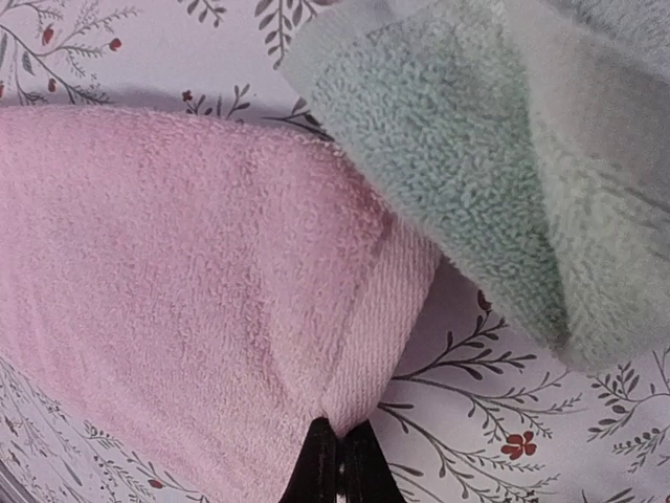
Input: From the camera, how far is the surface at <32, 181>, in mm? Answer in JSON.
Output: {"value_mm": 123}
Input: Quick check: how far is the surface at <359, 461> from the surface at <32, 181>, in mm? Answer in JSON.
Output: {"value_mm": 175}
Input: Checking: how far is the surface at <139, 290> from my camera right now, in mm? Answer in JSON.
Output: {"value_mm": 121}
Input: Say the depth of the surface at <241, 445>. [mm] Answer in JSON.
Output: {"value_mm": 126}
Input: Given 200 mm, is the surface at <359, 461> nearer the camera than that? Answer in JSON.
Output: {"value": true}
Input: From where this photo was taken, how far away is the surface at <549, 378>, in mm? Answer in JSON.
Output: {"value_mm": 100}
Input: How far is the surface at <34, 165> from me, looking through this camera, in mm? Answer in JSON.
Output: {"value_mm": 121}
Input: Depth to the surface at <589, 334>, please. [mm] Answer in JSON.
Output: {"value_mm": 50}
